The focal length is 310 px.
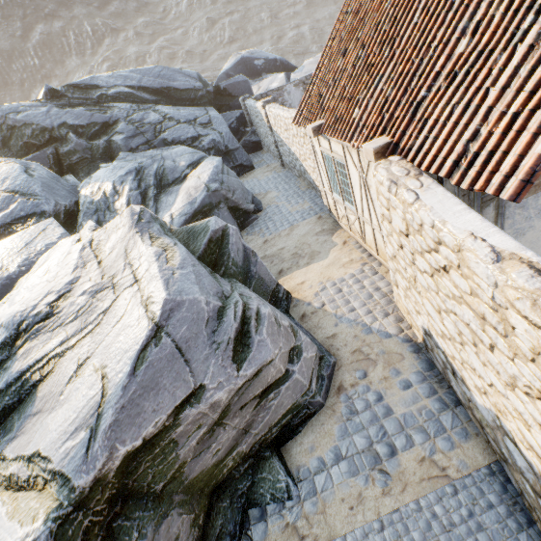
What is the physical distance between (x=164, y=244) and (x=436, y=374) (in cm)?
484

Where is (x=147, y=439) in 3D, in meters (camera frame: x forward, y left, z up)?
(3.26, 1.26, -1.72)

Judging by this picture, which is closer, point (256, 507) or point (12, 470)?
point (12, 470)

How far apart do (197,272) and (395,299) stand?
4.06m

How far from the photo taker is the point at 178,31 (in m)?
65.9

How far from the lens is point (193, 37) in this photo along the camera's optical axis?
204 ft

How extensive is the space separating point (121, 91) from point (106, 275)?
706 inches

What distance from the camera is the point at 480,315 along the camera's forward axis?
9.82ft

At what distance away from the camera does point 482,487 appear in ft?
12.3

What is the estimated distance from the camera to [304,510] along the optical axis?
4.24 metres

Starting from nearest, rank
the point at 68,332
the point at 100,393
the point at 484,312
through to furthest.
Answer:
1. the point at 484,312
2. the point at 100,393
3. the point at 68,332

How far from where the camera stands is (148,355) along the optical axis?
352cm

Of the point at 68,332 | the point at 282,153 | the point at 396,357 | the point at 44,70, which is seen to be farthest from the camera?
the point at 44,70

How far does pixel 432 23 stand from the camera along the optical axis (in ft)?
15.4

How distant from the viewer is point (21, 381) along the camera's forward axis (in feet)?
13.9

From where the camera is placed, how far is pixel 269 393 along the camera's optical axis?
4.33 metres

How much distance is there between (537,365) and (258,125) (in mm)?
18525

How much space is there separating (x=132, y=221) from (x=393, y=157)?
4.47m

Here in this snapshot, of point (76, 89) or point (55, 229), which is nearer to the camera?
point (55, 229)

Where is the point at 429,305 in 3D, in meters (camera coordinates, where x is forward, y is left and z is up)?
(4.34, -2.26, -0.49)

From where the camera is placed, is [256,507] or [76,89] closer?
[256,507]

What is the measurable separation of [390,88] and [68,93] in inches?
771

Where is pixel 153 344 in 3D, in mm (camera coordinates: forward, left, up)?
(3581, 1323, -838)
